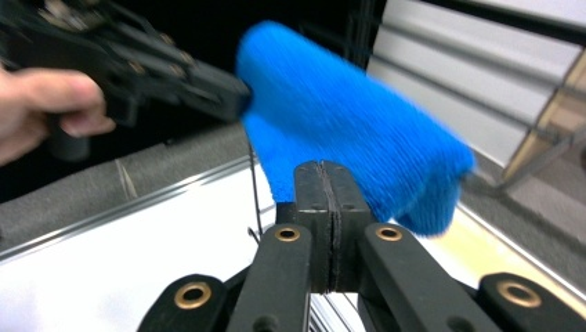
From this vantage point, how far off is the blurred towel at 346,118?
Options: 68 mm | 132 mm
132 mm
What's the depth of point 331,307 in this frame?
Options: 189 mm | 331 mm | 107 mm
331 mm
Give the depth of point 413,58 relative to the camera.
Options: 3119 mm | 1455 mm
1455 mm
